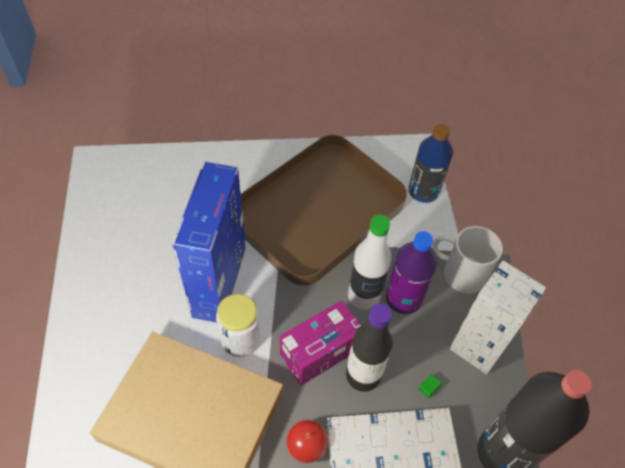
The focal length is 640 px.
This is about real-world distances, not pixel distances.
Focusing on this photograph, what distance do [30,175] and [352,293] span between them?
4.544ft

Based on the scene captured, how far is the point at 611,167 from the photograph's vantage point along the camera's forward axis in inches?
86.58

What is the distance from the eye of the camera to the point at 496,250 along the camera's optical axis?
3.718 feet

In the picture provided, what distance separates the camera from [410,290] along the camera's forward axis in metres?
1.070

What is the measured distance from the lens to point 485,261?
3.895 ft

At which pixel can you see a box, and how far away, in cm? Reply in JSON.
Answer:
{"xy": [496, 316], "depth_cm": 95.2}

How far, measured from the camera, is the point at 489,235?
113.5cm

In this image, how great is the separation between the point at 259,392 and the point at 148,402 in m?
0.168

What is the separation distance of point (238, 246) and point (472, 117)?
144.3cm

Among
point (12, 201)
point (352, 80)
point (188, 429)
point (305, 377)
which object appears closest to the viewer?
point (188, 429)

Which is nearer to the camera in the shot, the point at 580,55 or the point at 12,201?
the point at 12,201

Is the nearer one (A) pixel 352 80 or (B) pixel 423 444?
(B) pixel 423 444

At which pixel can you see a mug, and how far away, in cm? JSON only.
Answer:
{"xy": [476, 251], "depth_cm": 118.9}

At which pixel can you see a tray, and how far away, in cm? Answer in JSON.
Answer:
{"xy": [318, 208], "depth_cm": 126.4}

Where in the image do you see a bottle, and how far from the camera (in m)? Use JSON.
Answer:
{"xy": [412, 274], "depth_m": 1.031}

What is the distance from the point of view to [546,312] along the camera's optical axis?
6.140 feet

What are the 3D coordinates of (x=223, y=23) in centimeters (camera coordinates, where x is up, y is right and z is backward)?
(82.8, -34.9, -253.1)

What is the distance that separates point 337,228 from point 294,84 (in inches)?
49.12

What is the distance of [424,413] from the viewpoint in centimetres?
101.4

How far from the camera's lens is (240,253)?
1.164 m

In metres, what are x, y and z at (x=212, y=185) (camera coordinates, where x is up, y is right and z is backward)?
(0.075, -0.153, -0.988)
